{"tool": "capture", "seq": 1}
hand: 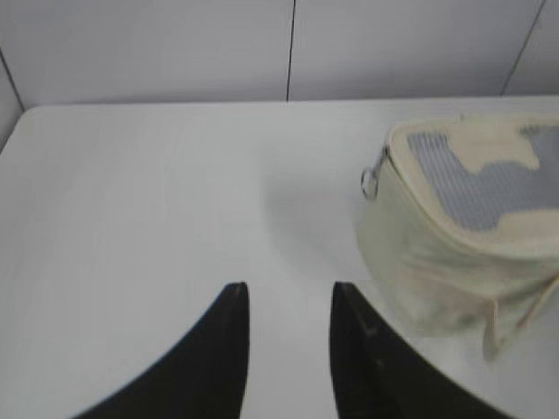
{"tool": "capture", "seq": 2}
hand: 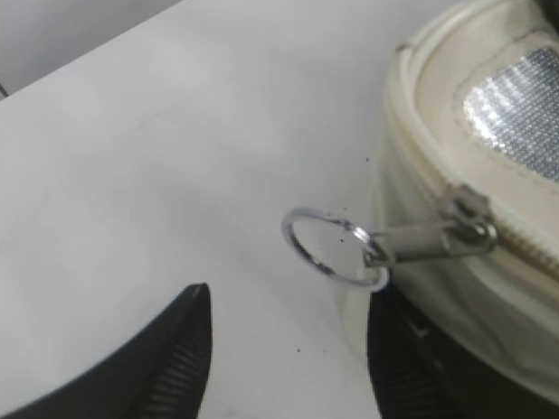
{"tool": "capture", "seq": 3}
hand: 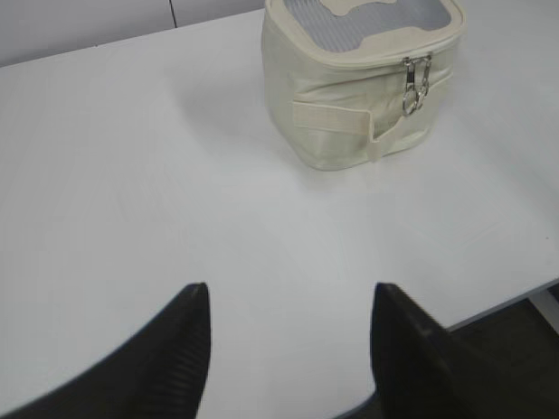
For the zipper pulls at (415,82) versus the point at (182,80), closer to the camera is the zipper pulls at (415,82).
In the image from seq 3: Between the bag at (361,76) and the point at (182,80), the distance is twenty-nine centimetres.
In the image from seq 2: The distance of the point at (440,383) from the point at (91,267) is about twenty centimetres.
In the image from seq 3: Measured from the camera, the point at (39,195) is forty-six centimetres away.
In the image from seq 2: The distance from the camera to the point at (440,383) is seven centimetres.
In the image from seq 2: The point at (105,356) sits twenty-one centimetres from the camera.
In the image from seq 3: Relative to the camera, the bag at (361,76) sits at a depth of thirty-seven centimetres.
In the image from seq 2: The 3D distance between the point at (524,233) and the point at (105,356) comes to nineteen centimetres.
